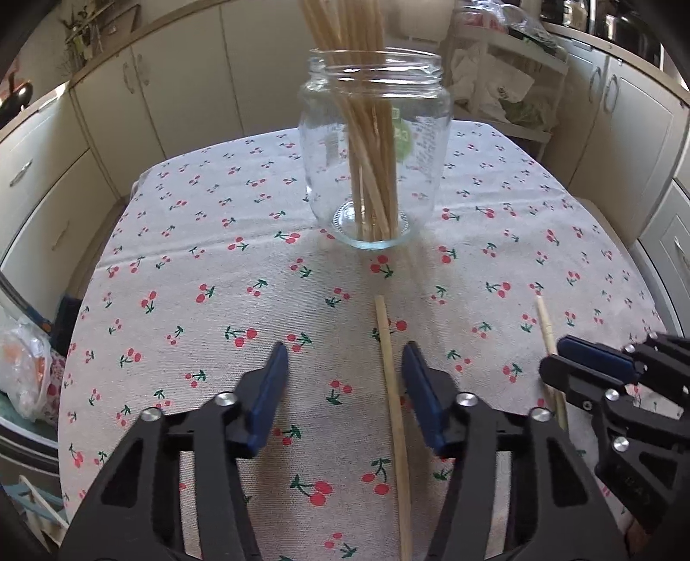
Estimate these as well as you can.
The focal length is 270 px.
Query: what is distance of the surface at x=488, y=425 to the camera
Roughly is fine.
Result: ~6 cm
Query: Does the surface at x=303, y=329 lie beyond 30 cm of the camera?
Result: No
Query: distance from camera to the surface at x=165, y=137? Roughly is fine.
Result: ~76 cm
